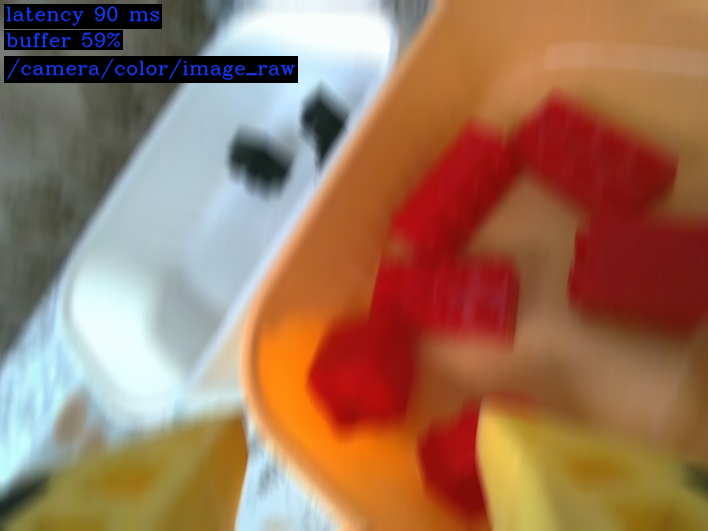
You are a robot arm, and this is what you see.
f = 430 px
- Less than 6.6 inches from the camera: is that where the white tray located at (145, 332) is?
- no
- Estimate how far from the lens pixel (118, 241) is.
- 11.4 inches
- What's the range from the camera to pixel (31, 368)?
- 14.9 inches
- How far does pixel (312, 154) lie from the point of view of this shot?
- 11.6 inches
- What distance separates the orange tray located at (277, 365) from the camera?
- 7.2 inches
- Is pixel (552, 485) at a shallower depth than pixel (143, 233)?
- yes
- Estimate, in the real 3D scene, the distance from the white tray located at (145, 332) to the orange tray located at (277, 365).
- 6.2 inches
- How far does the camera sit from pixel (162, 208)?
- 12.0 inches
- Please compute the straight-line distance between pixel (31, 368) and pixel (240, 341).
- 12.1 inches
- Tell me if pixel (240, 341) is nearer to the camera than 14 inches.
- yes
